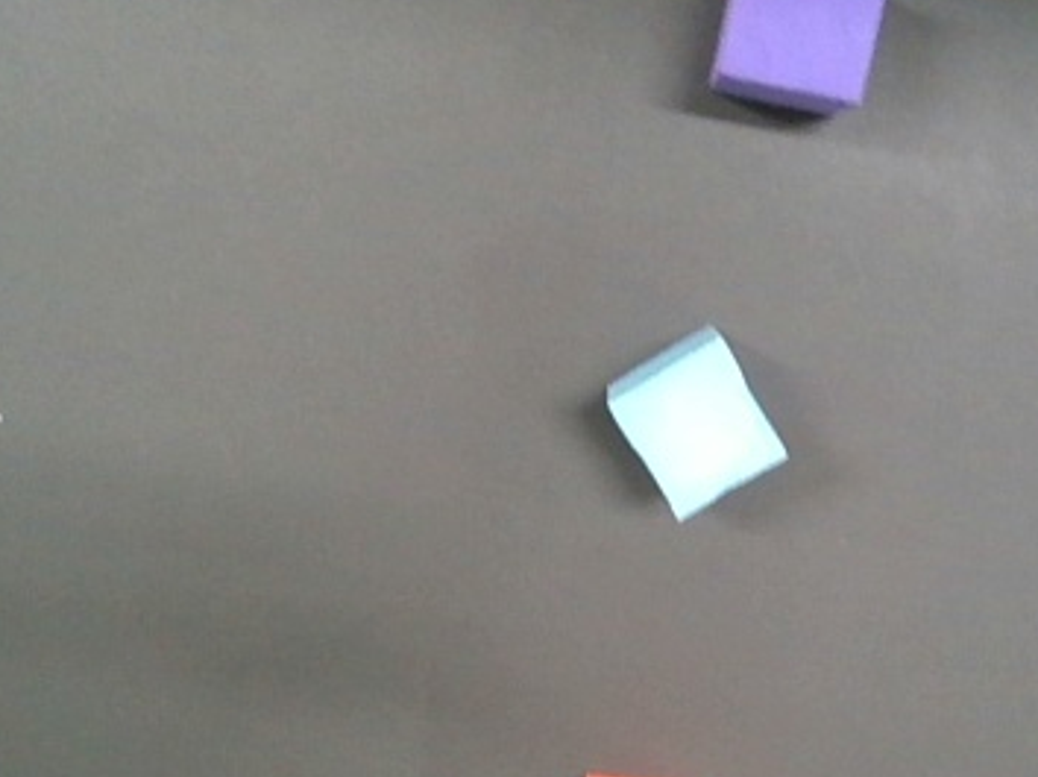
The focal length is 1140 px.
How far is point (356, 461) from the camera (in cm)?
57.3
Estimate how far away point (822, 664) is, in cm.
59.1
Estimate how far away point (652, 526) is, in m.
0.58
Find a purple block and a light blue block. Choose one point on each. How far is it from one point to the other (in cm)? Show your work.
Purple block: pixel (807, 4), depth ≈ 46.9 cm
Light blue block: pixel (690, 414), depth ≈ 50.7 cm
Offset in the image plane ≈ 17.5 cm
Depth offset = 50.7 - 46.9 = 3.8 cm
Distance = sqrt(offset in the image plane^2 + depth offset^2) = sqrt(17.5^2 + 3.8^2) = 17.9 cm
